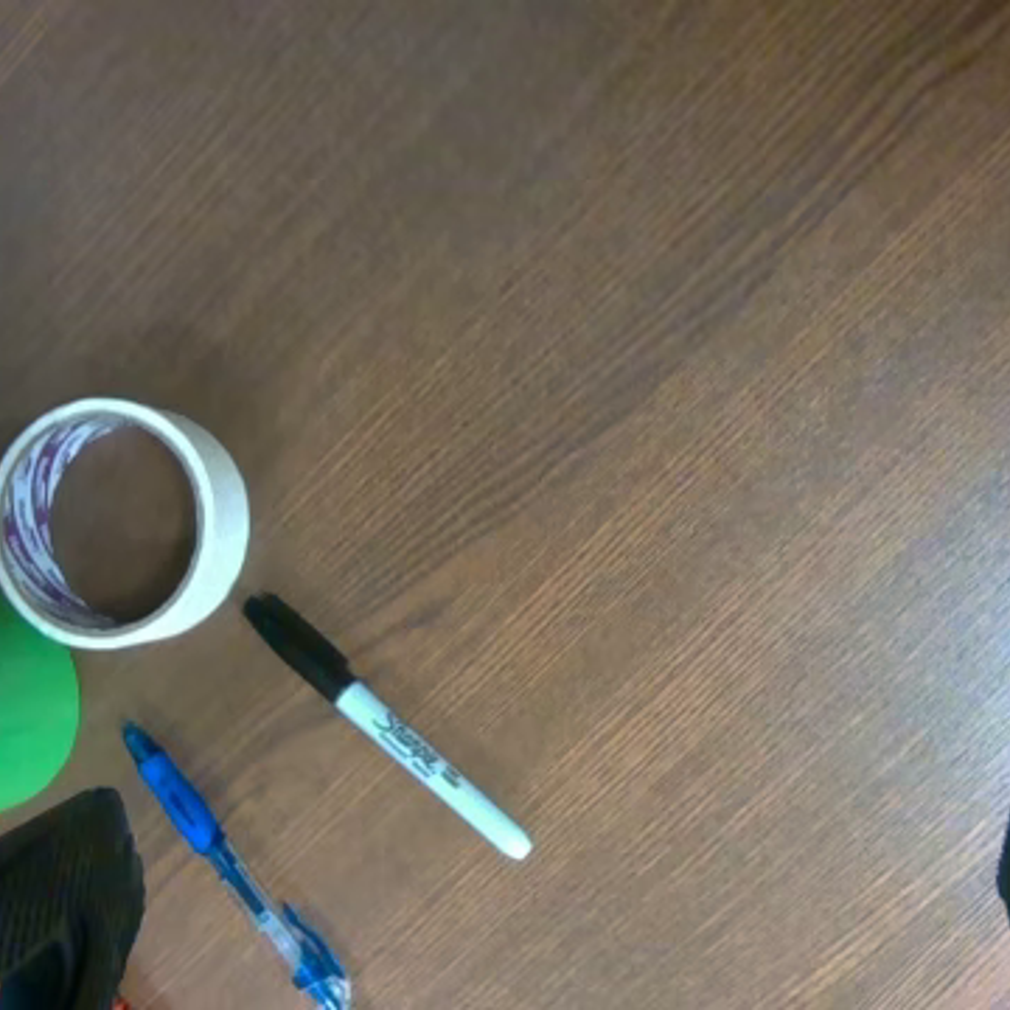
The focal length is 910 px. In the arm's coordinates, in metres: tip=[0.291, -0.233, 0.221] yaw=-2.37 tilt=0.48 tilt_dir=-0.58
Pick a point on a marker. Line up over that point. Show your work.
Marker: at (301, 646)
Spot straight below the gripper: (655, 628)
Offset right in the picture ≈ -0.129 m
Offset up in the picture ≈ -0.009 m
Picture right, in the arm's axes = (cos(yaw), sin(yaw)) = (cos(-2.37), sin(-2.37)) = (-0.717, -0.697)
Picture up, in the arm's axes = (-sin(yaw), cos(yaw)) = (0.697, -0.717)
Move = offset right * picture right + offset up * picture up = -0.129 * (-0.717, -0.697) + (-0.009) * (0.697, -0.717) = (0.086, 0.096) m
Target = tip + move = (0.291, -0.233) + (0.086, 0.096) = (0.377, -0.137) m
Length of the move = sqrt(0.086^2 + 0.096^2) = 0.129 m
Lined up before the move (within 0.02 m)? 0.129 >= 0.02, so no
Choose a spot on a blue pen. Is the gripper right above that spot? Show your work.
Blue pen: at (197, 829)
Spot straight below the gripper: (655, 628)
Offset right in the picture ≈ -0.167 m
Offset up in the picture ≈ -0.076 m
Picture right, in the arm's axes = (cos(yaw), sin(yaw)) = (cos(-2.37), sin(-2.37)) = (-0.717, -0.697)
Picture up, in the arm's axes = (-sin(yaw), cos(yaw)) = (0.697, -0.717)
Move = offset right * picture right + offset up * picture up = -0.167 * (-0.717, -0.697) + (-0.076) * (0.697, -0.717) = (0.067, 0.171) m
Target = tip + move = (0.291, -0.233) + (0.067, 0.171) = (0.358, -0.062) m
Length of the move = sqrt(0.067^2 + 0.171^2) = 0.184 m
Lined up (within 0.02 m)? 0.184 >= 0.02, so no
